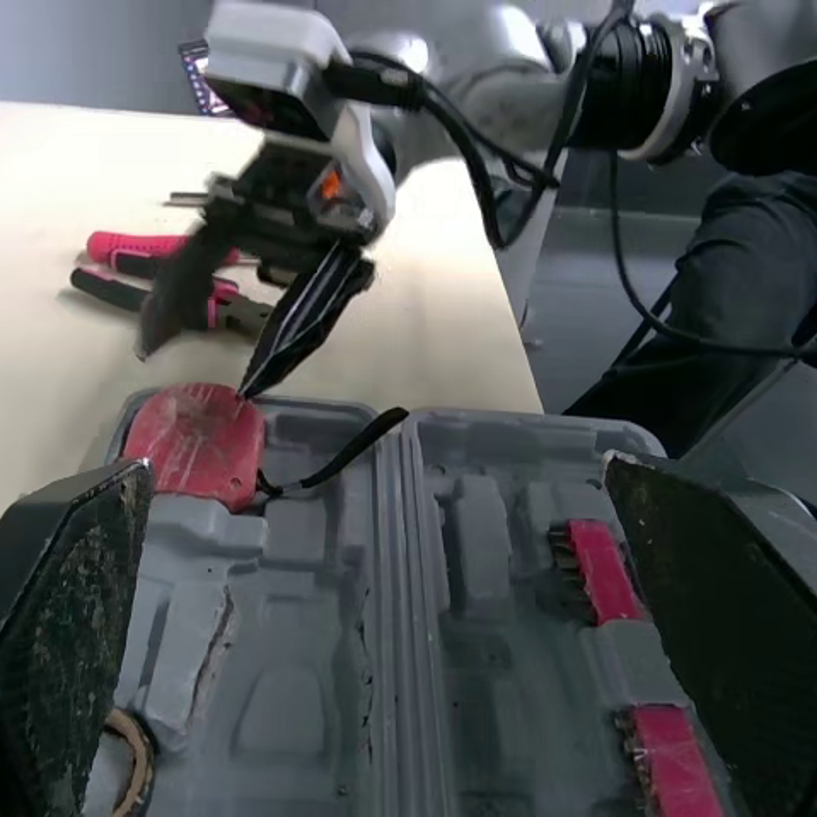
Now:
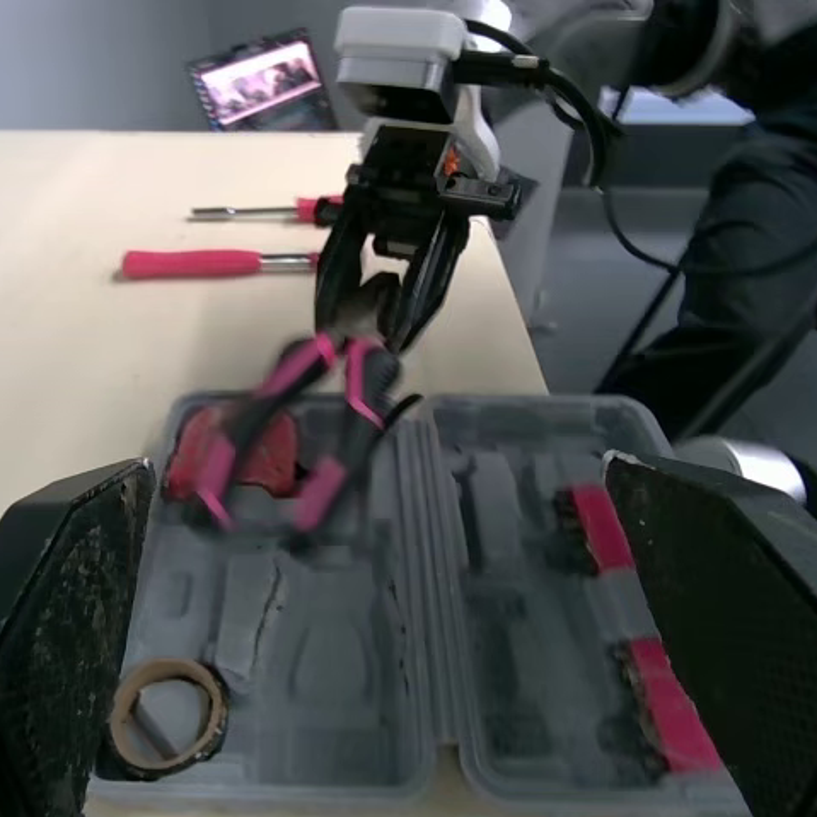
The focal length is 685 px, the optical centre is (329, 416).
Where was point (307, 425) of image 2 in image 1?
[276, 433]
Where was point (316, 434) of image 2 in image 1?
[285, 443]
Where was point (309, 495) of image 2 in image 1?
[271, 513]
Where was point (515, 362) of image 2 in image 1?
[511, 379]
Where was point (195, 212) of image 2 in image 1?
[173, 196]
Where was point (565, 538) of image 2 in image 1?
[560, 578]
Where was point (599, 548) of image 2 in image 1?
[599, 595]
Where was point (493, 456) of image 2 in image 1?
[482, 480]
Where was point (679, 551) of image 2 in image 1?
on the gripper
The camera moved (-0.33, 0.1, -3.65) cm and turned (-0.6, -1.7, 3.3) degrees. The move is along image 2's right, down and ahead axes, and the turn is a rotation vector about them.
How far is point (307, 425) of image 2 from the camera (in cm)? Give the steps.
Match in image 1: (276, 433)
Lens distortion: small
Corrected for the turn = (276, 433) rotated by (0.6, 1.7, -3.3) degrees = (297, 428)
Disparity in x = 297 - 307 = -10 px
Pixels from centre = 297 - 329 = -32 px
Depth = (focal length * move right - pixels from centre * move ahead) / disparity = (685 * (-0.33) - (-32) * (-3.65)) / (-10) = (-226.05 - 116.8) / (-10) = -342.85 / (-10) = 34.3 cm
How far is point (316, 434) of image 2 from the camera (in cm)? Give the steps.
Match in image 1: (285, 443)
Lens distortion: small
Corrected for the turn = (285, 443) rotated by (0.6, 1.7, -3.3) degrees = (307, 438)
Disparity in x = 307 - 316 = -9 px, too small to triangulate
Depth by eye: about 33.4 cm
